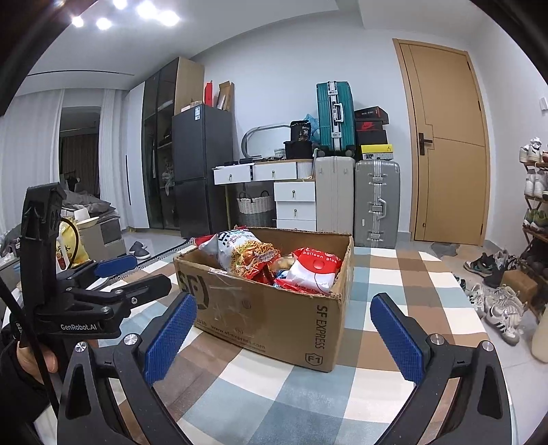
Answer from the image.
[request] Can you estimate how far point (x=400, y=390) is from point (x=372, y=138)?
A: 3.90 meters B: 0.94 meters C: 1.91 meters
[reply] C: 1.91 meters
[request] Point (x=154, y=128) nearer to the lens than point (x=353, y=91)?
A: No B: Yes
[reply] A: No
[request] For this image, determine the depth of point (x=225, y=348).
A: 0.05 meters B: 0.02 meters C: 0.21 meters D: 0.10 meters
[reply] C: 0.21 meters
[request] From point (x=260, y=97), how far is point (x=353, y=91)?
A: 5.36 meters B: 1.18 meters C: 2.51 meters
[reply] B: 1.18 meters
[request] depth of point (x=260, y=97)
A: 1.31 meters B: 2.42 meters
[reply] B: 2.42 meters
